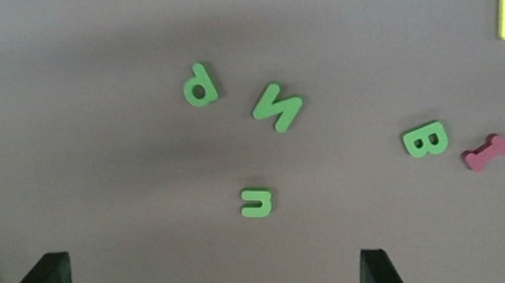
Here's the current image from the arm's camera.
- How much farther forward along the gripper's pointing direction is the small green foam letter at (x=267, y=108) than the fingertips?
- Around 22 centimeters forward.
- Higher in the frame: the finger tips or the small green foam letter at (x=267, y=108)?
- The small green foam letter at (x=267, y=108) is higher in the frame.
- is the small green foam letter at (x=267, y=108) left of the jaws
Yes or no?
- No
